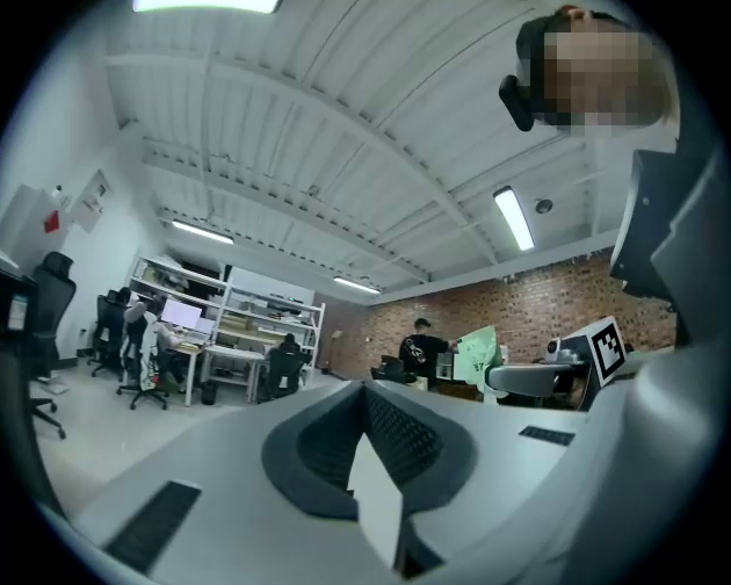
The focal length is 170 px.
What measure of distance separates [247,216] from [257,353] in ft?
13.33

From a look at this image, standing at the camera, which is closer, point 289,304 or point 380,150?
point 380,150

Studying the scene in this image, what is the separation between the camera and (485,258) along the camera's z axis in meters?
4.37

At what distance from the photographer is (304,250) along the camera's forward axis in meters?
5.73

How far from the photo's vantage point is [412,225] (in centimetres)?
392.8

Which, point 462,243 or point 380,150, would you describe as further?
point 462,243

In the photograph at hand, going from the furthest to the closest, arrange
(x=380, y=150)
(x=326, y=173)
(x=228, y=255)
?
1. (x=228, y=255)
2. (x=326, y=173)
3. (x=380, y=150)

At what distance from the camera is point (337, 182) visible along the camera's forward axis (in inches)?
124.42

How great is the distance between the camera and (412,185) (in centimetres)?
291.5

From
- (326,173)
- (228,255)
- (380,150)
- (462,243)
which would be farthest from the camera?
(228,255)

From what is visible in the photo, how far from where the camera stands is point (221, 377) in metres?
4.01

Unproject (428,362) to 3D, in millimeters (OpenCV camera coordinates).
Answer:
(1427, 1596, 3670)

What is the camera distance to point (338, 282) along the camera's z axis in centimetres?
724.6

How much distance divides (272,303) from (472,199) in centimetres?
645.8

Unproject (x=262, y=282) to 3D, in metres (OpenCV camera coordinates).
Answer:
(-4.439, -0.421, 6.928)

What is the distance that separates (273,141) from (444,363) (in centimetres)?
593.8

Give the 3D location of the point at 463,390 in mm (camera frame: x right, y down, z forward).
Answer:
(2280, 2301, 3452)

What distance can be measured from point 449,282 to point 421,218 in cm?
247.5

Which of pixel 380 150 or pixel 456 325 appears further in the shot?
pixel 456 325

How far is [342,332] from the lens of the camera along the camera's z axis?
8.76 metres

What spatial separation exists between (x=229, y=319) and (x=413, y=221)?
5924mm

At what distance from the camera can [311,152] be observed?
8.346ft

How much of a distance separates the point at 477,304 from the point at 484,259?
4.406 ft
